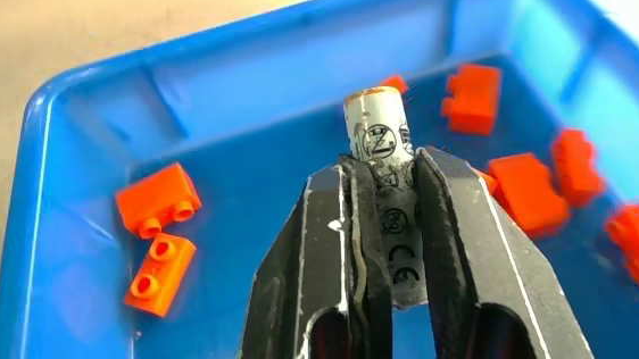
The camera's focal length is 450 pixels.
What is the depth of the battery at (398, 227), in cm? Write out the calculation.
Physical size ~ 4.8 cm
Edges: (369, 89), (415, 304)
Size in pixels = sqrt((415 - 369)**2 + (304 - 89)**2) = 220 px
Depth = focal length * physical size / size in pixels = 450 * 4.8 / 220 = 9.8 cm
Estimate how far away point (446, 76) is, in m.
0.229
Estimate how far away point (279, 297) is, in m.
0.060
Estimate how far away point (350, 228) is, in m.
0.071
